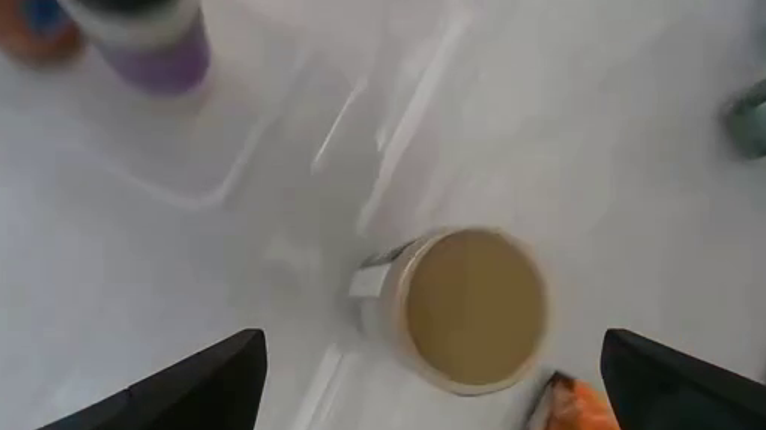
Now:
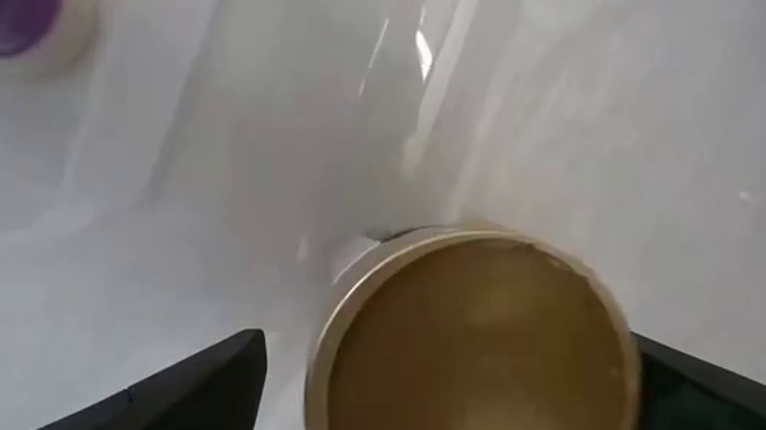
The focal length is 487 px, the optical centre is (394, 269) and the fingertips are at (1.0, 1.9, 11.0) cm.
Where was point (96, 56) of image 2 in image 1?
[210, 104]
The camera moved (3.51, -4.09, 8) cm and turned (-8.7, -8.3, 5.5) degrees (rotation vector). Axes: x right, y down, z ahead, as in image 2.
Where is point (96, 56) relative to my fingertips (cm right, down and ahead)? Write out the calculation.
In image 1: (210, 104)
Lens distortion: small
With the camera's turn undone = (210, 104) rotated by (8.7, 8.3, -5.5) degrees = (260, 42)
Parallax in x = 260 - 96 = 164 px
Pixels from centre = 260 - 394 = -134 px
Depth = (focal length * move right - pixels from centre * move ahead) / parallax = (487 * 3.51 - (-134) * 8) / 164 = (1709.37 - (-1072)) / 164 = 2781.37 / 164 = 17.0 cm
Right of the camera ~ -10.5 cm
Down from the camera ~ -7.6 cm
From the fingertips = (right, down, depth) - fingertips = (-10.5, -7.6, 17.0) - (1.0, 1.9, 11.0) = (-11.5, -9.5, 6.0) cm
Between the fingers? no
